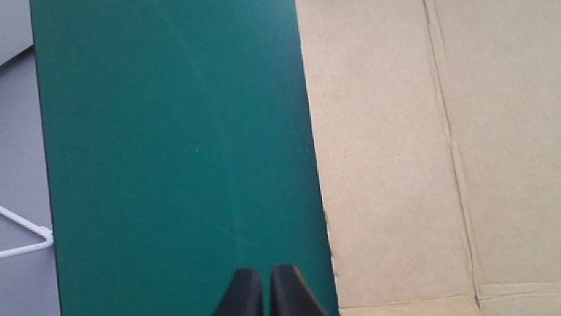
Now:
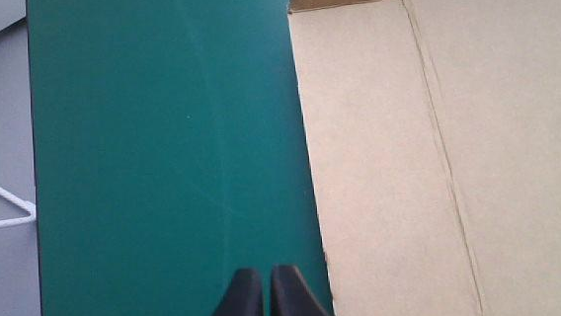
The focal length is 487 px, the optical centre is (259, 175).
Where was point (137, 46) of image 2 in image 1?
[143, 83]
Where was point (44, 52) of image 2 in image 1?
[54, 93]
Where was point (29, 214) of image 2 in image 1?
[44, 240]
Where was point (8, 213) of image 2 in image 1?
[24, 240]
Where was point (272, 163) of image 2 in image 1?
[279, 192]
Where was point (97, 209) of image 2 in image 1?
[113, 244]
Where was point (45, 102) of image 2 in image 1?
[58, 141]
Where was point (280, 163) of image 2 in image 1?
[288, 192]
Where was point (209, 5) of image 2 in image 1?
[210, 40]
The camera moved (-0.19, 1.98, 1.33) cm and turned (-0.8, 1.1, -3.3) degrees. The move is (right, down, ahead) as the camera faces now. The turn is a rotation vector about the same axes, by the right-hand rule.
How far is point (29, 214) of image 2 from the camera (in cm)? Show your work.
In image 1: (44, 240)
Lens distortion: small
With the camera's turn undone = (44, 240) rotated by (0.8, -1.1, 3.3) degrees = (30, 221)
Disparity in y = 221 - 214 = 7 px, too small to triangulate
Estimated depth ≈ 154.6 cm
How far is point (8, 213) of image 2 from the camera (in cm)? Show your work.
In image 1: (24, 240)
Lens distortion: small
With the camera's turn undone = (24, 240) rotated by (0.8, -1.1, 3.3) degrees = (10, 220)
Disparity in y = 220 - 213 = 7 px, too small to triangulate
Estimated depth ≈ 157.5 cm
